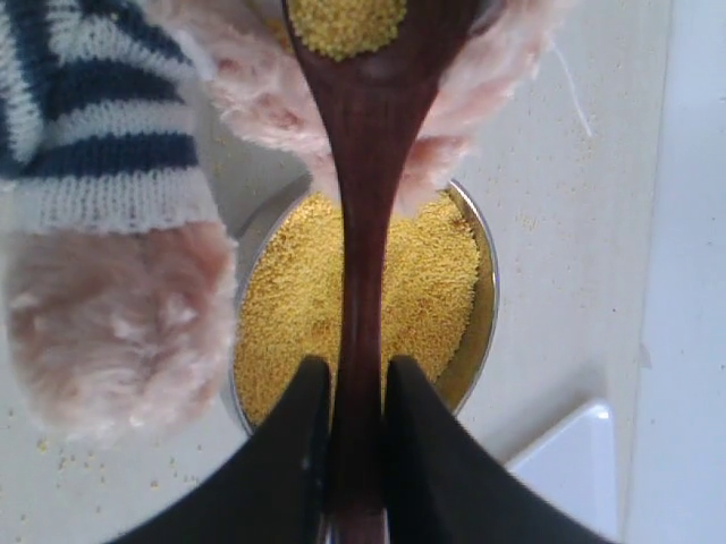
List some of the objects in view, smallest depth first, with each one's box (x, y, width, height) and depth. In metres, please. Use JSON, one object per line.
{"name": "pink plush toy", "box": [0, 0, 572, 443], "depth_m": 0.109}
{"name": "yellow millet grain", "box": [234, 194, 246, 231], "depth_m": 0.228}
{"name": "metal bowl", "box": [223, 177, 276, 257], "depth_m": 0.276}

